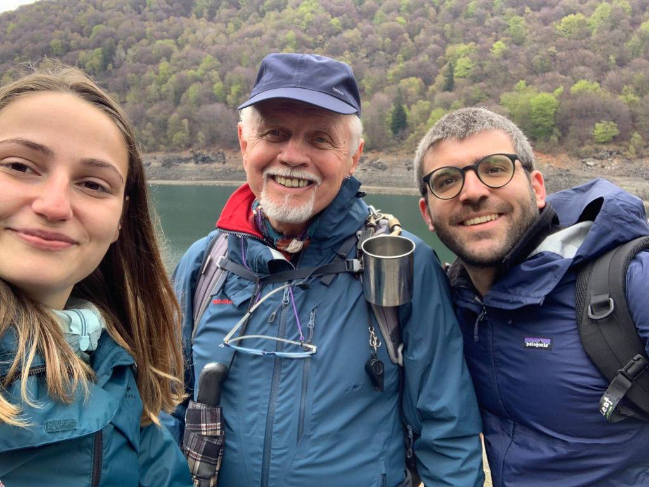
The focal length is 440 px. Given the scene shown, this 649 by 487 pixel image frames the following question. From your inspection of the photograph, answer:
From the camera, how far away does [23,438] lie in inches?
37.2

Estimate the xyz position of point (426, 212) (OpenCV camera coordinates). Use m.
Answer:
(0.50, -0.15, 2.14)

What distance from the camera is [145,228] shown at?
4.98 ft

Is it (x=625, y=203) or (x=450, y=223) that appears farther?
(x=450, y=223)

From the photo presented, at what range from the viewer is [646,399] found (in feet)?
4.73

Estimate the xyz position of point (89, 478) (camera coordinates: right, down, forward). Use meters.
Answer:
(-0.57, 0.57, 1.05)

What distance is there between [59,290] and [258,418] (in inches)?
32.5

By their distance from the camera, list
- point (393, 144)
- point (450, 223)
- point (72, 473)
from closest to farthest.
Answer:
1. point (72, 473)
2. point (450, 223)
3. point (393, 144)

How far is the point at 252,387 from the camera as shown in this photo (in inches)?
64.9

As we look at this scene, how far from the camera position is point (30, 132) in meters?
1.03

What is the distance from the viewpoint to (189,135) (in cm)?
7044

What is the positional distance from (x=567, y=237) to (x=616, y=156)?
187 ft

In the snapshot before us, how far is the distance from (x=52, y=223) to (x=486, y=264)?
155cm

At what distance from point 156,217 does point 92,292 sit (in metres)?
0.36

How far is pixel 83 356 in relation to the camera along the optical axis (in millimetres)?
1183

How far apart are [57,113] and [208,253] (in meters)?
1.02

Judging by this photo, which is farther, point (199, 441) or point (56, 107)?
point (199, 441)

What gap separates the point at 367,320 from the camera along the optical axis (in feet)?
5.57

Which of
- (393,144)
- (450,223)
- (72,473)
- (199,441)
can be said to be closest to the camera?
(72,473)

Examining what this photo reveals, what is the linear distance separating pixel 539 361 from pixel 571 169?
55108 mm

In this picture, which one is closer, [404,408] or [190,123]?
[404,408]

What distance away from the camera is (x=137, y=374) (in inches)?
56.9

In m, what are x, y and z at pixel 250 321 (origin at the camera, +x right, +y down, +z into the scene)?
(-0.29, 0.31, 1.73)
